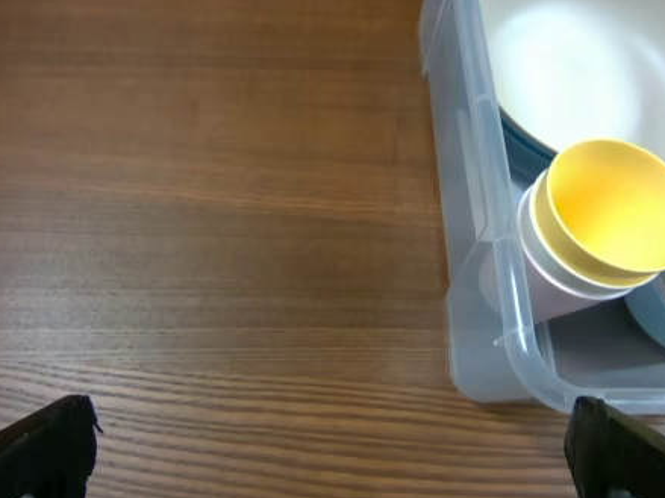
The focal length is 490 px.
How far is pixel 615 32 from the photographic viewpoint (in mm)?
404

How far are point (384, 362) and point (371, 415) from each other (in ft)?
0.11

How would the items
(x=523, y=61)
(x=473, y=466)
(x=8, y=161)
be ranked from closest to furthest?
(x=473, y=466)
(x=8, y=161)
(x=523, y=61)

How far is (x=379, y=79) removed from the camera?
0.43m

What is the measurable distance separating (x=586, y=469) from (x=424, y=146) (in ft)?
1.11

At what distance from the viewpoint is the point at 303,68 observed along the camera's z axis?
425 mm

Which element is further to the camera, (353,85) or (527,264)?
(353,85)

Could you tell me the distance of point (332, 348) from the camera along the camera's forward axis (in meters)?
0.33

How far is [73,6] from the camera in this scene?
43.5 cm

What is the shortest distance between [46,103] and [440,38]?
31.7cm

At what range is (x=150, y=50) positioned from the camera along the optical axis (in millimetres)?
420

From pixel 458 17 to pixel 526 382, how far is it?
207 millimetres

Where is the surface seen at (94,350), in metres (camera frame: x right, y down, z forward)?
(-0.152, 0.065, 0.314)

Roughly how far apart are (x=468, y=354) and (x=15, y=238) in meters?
0.32

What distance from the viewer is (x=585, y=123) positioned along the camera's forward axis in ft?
1.29

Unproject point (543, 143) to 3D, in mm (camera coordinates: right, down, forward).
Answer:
(141, -71, 328)

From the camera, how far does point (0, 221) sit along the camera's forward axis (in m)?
0.34

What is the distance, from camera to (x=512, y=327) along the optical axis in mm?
209

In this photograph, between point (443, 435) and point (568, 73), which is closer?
point (443, 435)

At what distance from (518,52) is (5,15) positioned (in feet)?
1.45

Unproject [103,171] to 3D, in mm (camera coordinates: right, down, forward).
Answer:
(-172, -58, 368)

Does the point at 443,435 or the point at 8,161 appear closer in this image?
the point at 443,435

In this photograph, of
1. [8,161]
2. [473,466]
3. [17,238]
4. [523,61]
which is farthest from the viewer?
[523,61]
